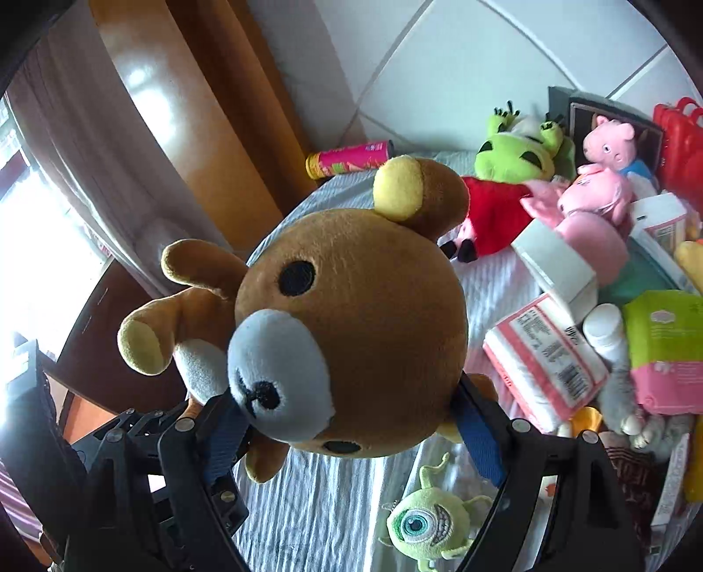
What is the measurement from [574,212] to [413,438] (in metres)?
0.27

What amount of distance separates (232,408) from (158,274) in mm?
1197

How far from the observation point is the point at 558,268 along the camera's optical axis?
0.526 ft

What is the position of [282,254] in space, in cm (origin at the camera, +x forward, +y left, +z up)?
(10.1, 2.6, 1.7)

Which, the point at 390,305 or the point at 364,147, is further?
the point at 364,147

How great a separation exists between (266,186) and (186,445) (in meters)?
0.69

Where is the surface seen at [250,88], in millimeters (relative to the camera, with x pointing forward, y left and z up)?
(451, 231, 480)

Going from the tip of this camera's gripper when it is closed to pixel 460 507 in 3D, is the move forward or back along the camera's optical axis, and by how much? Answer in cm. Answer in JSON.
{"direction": "forward", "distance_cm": 2.2}

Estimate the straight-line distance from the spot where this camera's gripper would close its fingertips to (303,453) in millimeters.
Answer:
191

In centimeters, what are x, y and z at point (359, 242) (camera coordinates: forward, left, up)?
(9.6, -0.3, 2.0)

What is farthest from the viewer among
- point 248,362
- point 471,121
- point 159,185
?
point 159,185

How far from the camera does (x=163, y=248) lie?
91.0 centimetres

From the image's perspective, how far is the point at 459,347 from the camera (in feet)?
0.32

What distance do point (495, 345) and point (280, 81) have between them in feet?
2.24

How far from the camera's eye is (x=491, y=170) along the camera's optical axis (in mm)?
363

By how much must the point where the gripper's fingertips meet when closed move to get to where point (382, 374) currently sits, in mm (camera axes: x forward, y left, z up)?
(-43, -9, 11)

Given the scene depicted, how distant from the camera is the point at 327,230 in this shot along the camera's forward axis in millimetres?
101

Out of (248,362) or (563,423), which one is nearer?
(248,362)

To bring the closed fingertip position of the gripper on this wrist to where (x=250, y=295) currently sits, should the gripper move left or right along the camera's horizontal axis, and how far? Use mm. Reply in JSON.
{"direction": "left", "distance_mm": 40}

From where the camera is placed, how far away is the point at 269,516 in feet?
0.71

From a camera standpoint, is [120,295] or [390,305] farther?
[120,295]

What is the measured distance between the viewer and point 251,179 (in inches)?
24.83

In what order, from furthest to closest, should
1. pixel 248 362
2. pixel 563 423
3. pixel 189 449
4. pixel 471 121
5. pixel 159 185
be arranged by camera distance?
pixel 159 185, pixel 471 121, pixel 563 423, pixel 248 362, pixel 189 449

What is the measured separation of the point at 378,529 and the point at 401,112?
2.448ft

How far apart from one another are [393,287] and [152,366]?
0.11m

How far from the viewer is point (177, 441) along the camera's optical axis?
6.3 centimetres

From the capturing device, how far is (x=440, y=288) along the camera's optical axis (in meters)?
0.10
